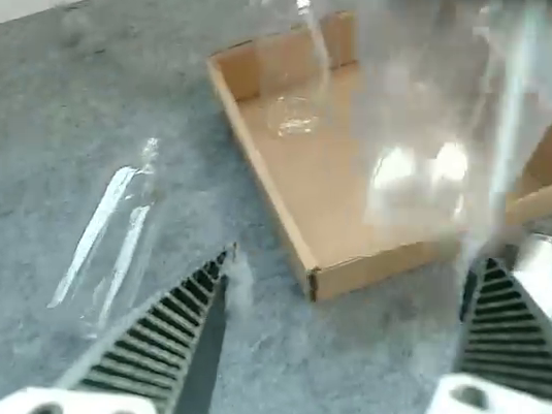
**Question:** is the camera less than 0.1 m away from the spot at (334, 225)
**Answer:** no

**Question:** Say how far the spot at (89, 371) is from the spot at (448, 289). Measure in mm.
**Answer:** My estimate is 196 mm.

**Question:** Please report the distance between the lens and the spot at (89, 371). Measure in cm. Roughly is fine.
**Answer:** Roughly 8 cm.

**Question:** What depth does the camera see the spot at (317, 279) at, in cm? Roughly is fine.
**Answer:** I'd say 21 cm.

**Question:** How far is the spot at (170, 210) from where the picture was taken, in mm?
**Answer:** The depth is 273 mm.

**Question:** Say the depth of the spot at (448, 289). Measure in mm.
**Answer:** Its depth is about 238 mm.

